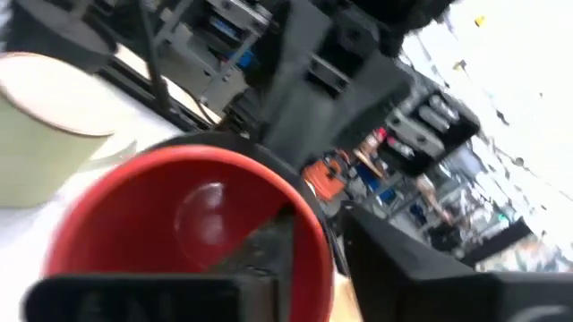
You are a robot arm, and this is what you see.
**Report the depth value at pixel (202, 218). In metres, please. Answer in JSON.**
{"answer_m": 0.135}

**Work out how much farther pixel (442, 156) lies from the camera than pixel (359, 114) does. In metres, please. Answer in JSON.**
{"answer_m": 0.030}

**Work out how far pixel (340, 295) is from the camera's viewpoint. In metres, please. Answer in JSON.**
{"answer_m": 0.507}

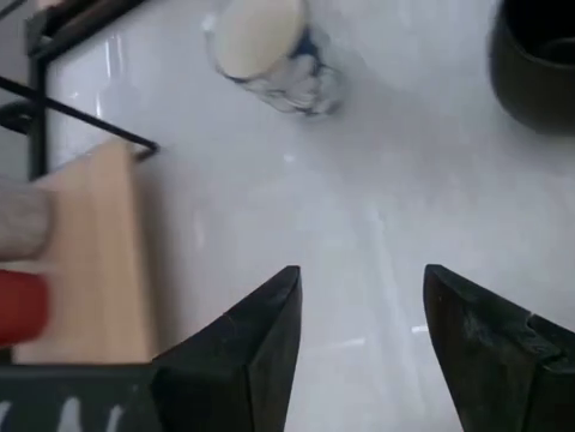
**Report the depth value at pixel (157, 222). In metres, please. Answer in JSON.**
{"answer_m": 0.455}

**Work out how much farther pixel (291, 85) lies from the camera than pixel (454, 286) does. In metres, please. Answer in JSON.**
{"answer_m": 0.212}

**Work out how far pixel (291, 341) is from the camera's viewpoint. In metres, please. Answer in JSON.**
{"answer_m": 0.090}

